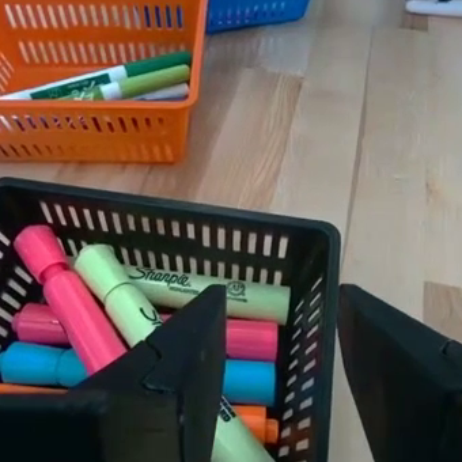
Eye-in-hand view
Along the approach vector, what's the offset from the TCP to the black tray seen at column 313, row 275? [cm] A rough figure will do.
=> 7 centimeters.
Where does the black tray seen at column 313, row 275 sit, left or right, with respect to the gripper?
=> Right.
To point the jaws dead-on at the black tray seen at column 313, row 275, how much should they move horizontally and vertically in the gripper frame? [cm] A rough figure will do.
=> Right by 2 centimeters, then down by 3 centimeters.
